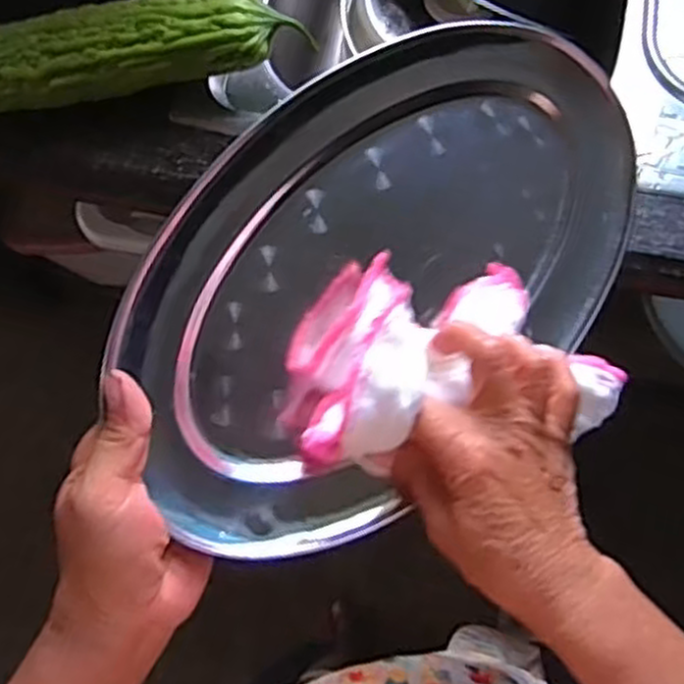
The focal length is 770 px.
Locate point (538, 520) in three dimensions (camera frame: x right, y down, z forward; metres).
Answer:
(0.091, 0.077, 0.366)

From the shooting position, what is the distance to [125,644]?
1.204 feet

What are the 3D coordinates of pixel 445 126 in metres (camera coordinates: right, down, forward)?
(0.061, -0.128, 0.435)

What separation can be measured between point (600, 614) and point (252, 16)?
0.450 metres

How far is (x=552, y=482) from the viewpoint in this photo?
382 mm

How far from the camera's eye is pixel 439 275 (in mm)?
435

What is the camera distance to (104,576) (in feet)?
1.173

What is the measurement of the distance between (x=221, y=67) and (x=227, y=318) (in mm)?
260

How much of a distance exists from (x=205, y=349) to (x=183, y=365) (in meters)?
0.016

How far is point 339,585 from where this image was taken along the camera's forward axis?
124.3cm

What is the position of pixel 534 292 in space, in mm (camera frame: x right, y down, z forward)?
(112, -30, 440)

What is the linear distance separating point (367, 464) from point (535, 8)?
0.463 meters

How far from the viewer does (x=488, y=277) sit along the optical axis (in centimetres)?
43.3

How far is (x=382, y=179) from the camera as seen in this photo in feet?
1.362

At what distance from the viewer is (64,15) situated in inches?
22.40

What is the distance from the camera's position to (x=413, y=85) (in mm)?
422
